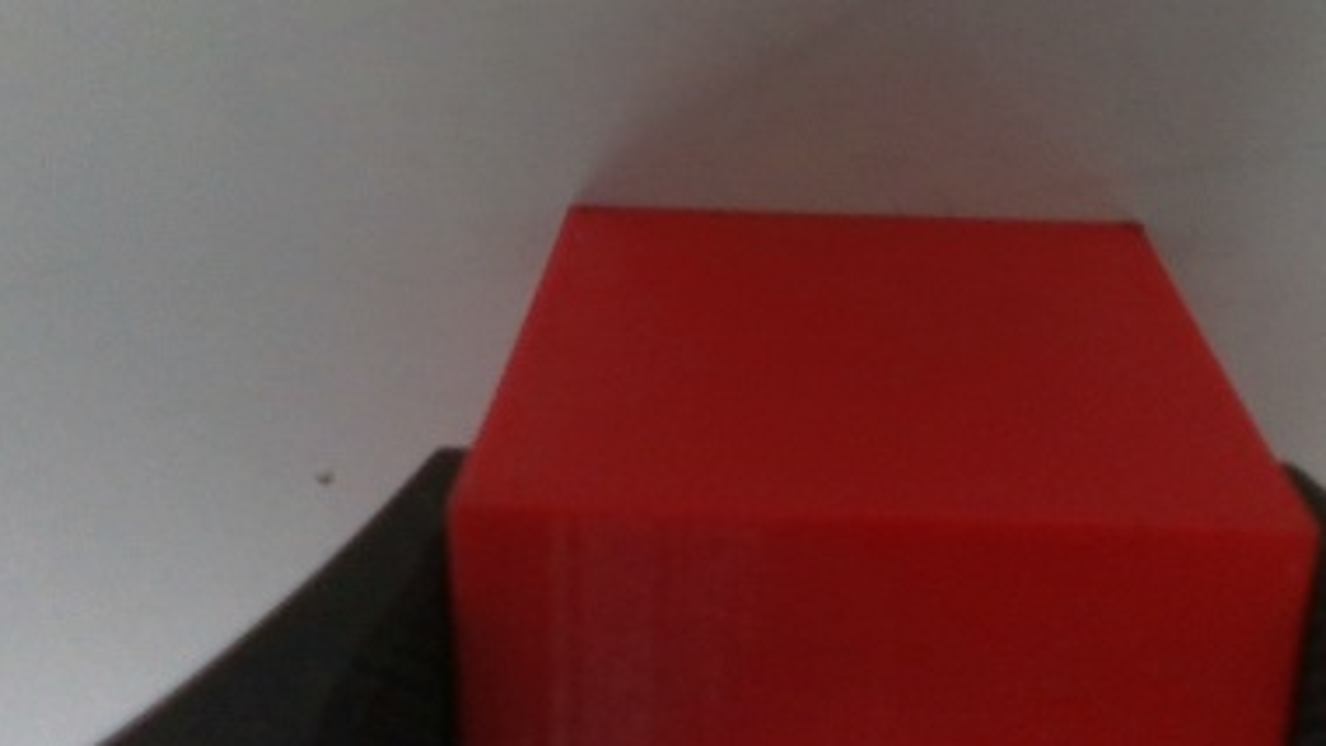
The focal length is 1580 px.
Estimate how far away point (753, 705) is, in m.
0.10
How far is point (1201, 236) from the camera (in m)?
0.14
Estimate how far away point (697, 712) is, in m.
0.10
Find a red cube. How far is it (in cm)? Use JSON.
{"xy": [886, 537], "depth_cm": 9.2}
